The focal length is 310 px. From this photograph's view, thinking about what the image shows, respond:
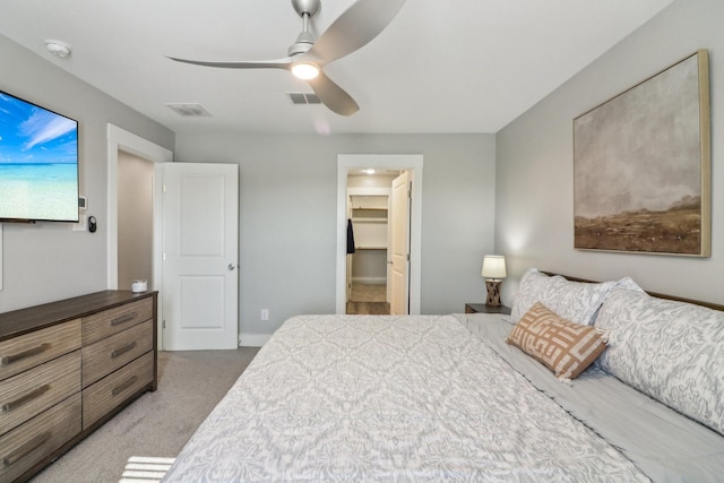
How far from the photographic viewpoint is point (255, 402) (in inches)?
45.9

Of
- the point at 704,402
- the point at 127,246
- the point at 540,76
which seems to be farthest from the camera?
the point at 127,246

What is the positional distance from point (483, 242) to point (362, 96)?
2120 mm

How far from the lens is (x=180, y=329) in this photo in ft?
11.5

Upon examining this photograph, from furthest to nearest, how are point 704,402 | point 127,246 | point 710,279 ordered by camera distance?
1. point 127,246
2. point 710,279
3. point 704,402

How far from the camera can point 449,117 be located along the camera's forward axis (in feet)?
10.2

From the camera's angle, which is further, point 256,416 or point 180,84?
point 180,84

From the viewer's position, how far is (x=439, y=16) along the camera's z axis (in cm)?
167

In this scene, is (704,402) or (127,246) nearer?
(704,402)

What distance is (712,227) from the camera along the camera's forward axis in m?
1.37

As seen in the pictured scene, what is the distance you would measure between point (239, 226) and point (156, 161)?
1.07 m

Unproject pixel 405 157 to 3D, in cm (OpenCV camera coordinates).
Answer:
(50, -96, 359)

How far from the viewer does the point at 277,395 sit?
48.0 inches

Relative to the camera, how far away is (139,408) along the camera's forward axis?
2.33 m

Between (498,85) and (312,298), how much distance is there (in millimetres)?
2793

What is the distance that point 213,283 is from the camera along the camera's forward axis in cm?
350

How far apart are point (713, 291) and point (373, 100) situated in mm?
2449

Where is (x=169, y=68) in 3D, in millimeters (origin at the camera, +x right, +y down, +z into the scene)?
(-1367, -1227, 2217)

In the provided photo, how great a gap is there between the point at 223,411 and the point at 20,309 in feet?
5.99

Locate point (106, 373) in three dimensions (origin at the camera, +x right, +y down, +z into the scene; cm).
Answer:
(-171, 89, 209)

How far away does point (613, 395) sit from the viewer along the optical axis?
124 cm

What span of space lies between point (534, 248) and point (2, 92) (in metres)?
3.82

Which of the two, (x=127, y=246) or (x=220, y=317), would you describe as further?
(x=127, y=246)
